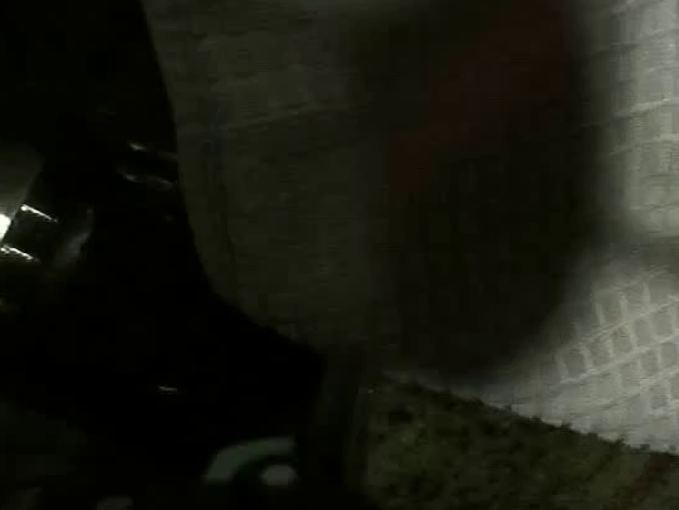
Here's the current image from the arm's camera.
Operator: closer to camera: the spot at pixel [653, 508] or the spot at pixel [45, 159]?
Robot: The spot at pixel [45, 159]
Operator: In this picture, how far from the camera is the spot at pixel [23, 198]? Give it in mm.
Robot: 323 millimetres
Operator: What's the range from the camera to the spot at pixel [47, 110]? Give it in mm.
Robot: 311 millimetres
Operator: Camera-to-spot at pixel [469, 44] range? Give it in mm.
Robot: 306 millimetres
Operator: Report the point-to-point distance between the spot at pixel [469, 44] and the spot at pixel [579, 14]. Give it in mm.
Robot: 38 millimetres
Operator: What depth would a depth sensor at the camera report for the spot at pixel [606, 229]? Give it in mm.
Robot: 334 millimetres
Operator: Is the spot at pixel [579, 14] less than 500 millimetres from the camera? Write 1 for yes and 0 for no.
Robot: 1
